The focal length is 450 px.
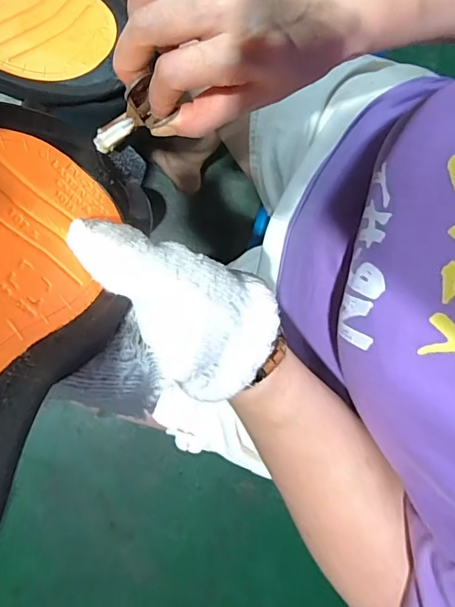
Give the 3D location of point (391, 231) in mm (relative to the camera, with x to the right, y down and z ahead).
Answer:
(90, -47, 270)

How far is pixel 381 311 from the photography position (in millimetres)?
270

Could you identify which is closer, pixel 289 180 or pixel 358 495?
pixel 358 495

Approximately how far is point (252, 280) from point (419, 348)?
0.083 m

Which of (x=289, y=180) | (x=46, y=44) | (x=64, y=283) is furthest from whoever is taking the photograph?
(x=289, y=180)

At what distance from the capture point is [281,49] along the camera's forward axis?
0.179 metres

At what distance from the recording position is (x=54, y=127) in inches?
8.39

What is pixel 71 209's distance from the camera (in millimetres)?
206

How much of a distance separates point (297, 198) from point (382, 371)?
0.697ft

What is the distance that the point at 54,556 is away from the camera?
108.4cm

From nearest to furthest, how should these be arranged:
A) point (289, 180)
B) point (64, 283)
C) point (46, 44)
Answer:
point (64, 283) < point (46, 44) < point (289, 180)

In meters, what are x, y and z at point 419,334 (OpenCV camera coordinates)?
(0.090, 0.006, 0.252)

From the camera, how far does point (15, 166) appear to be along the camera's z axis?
184mm

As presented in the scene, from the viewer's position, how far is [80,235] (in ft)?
0.630

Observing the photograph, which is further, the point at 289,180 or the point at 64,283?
the point at 289,180

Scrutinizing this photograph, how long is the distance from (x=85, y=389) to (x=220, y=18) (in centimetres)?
16.6

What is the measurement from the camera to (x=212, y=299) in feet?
0.688

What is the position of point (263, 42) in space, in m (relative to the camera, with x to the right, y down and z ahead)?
(0.017, -0.112, 0.170)

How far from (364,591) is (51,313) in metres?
0.243

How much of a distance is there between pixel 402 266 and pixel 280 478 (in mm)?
135

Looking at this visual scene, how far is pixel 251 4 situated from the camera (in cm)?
16.7

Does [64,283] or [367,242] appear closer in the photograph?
[64,283]
